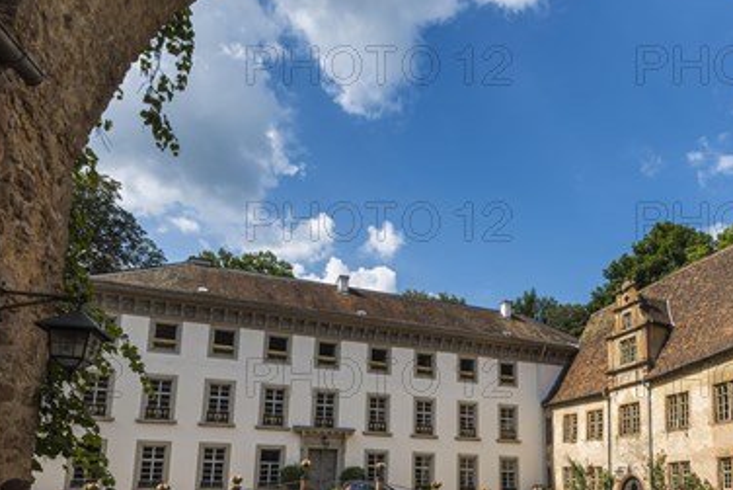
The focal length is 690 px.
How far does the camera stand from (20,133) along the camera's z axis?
13.8 ft

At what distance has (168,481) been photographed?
26292mm

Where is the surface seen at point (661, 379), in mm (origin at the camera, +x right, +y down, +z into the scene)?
(10717, 4884, 23939)

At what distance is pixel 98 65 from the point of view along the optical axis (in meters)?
4.96

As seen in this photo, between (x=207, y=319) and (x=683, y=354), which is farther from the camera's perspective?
(x=207, y=319)

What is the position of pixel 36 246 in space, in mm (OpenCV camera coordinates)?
(-2038, 21, 4543)

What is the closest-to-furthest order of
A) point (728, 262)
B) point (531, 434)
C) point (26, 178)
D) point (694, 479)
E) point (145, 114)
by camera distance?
1. point (26, 178)
2. point (145, 114)
3. point (694, 479)
4. point (728, 262)
5. point (531, 434)

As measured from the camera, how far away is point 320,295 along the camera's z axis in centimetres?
3193

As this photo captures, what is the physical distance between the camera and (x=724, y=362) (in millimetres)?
20883

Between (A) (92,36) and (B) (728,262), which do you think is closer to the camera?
(A) (92,36)

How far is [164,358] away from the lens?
27411mm

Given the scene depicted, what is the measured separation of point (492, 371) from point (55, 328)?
2943 cm

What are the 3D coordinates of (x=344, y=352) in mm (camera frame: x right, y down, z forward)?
(-912, 4678, 30045)

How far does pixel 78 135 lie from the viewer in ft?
16.5

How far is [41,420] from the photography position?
4923 mm

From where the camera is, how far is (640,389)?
82.5 ft

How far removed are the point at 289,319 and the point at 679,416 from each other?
15.8 m

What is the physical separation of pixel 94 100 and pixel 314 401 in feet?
82.0

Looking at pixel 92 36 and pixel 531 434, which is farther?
pixel 531 434

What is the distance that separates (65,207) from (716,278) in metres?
25.3

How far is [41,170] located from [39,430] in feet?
5.73

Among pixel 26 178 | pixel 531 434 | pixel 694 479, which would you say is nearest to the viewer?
pixel 26 178

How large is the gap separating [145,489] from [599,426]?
58.8 ft
